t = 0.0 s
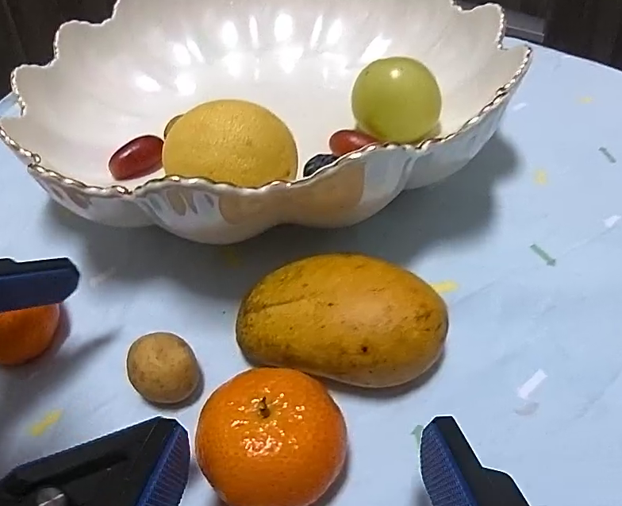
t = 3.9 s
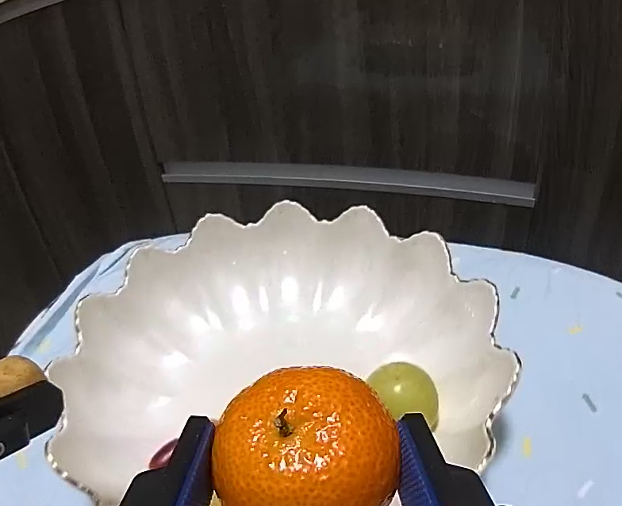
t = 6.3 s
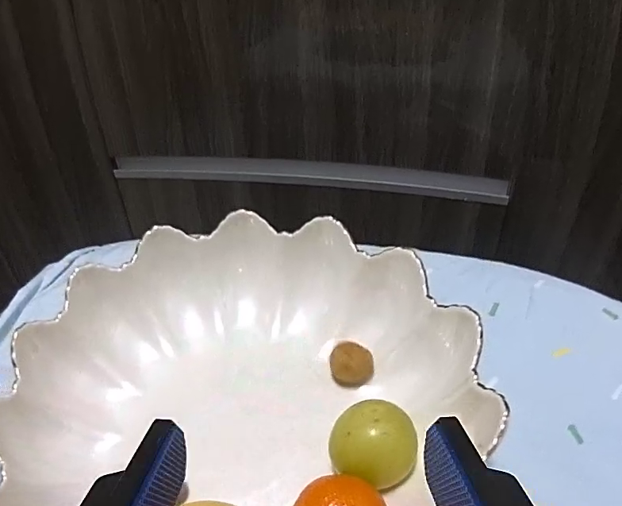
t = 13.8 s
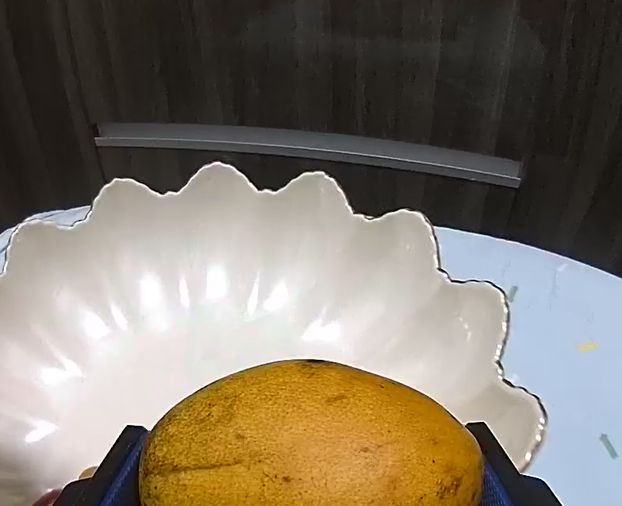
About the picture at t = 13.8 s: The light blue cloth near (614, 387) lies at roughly 9 in from the camera.
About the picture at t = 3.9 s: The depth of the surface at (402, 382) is 10 in.
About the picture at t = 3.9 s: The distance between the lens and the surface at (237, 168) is 29 in.
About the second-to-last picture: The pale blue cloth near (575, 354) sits 12 in from the camera.
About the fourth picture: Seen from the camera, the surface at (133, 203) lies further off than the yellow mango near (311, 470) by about 8 in.
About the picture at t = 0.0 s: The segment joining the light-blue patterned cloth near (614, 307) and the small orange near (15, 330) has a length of 10 in.
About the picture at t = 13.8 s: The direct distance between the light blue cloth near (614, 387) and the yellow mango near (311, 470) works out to 9 in.
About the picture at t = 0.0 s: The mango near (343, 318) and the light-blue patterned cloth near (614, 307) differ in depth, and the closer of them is the mango.
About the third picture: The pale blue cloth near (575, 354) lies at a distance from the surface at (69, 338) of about 14 in.
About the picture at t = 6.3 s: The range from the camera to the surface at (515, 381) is 12 in.
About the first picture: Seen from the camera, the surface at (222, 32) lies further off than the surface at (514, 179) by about 4 in.
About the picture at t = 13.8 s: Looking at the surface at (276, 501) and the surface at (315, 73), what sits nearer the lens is the surface at (276, 501).
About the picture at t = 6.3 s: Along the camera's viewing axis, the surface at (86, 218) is 32 in out.
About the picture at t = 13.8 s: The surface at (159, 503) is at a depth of 3 in.
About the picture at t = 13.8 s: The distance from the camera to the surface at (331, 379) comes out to 4 in.
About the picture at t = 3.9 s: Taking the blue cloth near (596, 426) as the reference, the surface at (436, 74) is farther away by 12 in.
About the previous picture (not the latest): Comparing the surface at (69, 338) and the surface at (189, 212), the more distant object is the surface at (189, 212).
